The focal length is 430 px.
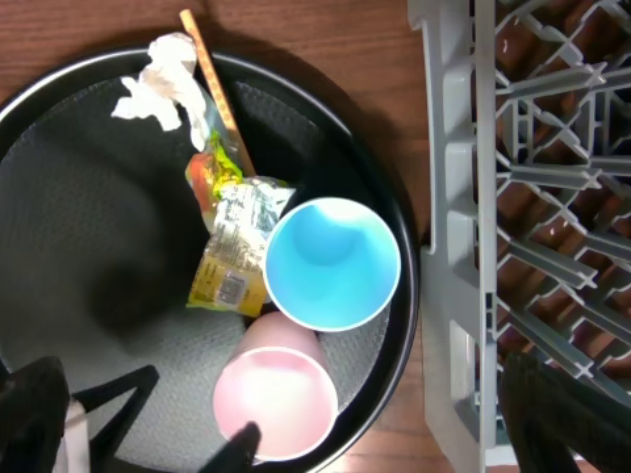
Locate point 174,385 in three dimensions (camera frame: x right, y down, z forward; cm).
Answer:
(-11.6, 12.3, 34.3)

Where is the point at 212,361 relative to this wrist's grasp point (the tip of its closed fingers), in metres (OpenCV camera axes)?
(-0.076, 0.067, 0.245)

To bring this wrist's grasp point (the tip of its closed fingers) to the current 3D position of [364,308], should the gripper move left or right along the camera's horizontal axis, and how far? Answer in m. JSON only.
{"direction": "right", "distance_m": 0.036}

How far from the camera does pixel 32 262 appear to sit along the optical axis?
0.318 m

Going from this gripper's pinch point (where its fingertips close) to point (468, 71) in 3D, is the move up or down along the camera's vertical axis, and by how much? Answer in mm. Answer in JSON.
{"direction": "up", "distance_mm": 123}

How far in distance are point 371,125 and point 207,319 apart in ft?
0.635

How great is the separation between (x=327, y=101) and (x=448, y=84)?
0.079 m

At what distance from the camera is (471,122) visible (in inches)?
9.51

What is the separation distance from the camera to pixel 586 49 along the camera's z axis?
0.969 ft

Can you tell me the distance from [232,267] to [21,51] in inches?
8.63

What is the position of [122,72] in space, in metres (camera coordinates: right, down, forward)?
(-0.136, -0.115, 0.289)

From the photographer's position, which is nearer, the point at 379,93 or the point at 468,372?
the point at 468,372

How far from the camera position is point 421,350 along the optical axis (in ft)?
1.138

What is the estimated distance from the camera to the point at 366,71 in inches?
11.86

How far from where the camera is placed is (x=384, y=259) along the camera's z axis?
0.257 meters

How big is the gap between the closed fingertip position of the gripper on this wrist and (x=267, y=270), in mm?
144

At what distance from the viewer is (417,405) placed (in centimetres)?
35.7

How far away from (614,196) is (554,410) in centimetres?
29.8

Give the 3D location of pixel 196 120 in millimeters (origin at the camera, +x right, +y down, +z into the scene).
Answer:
(-77, -75, 271)

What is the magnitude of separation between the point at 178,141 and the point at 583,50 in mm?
283

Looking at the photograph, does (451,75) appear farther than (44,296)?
No

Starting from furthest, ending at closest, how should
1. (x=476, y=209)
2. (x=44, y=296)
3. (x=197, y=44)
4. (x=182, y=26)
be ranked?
(x=44, y=296) > (x=182, y=26) > (x=197, y=44) > (x=476, y=209)

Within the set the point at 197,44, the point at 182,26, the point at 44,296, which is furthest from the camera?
the point at 44,296

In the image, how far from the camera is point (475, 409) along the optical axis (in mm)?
267

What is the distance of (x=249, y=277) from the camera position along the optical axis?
0.294m

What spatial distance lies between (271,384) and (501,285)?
190mm

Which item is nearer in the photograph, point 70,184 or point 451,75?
point 451,75
